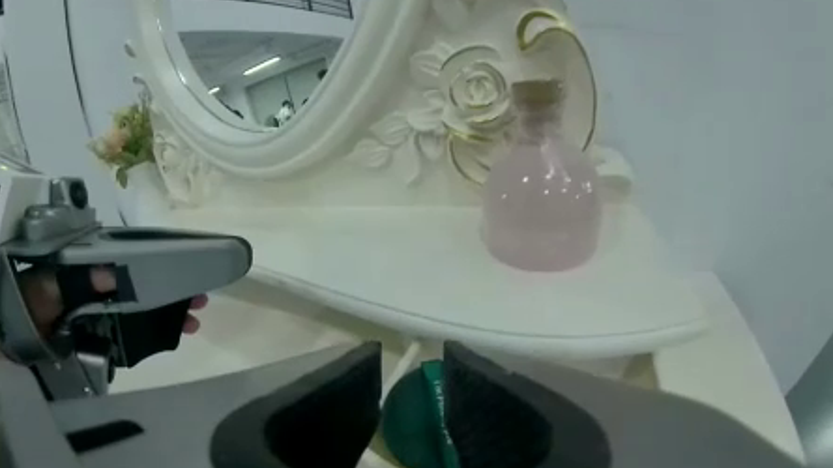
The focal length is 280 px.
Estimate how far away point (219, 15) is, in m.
3.070
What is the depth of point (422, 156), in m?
0.241
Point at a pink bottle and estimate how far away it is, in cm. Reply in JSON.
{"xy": [543, 201], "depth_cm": 14.4}
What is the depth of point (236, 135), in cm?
31.7
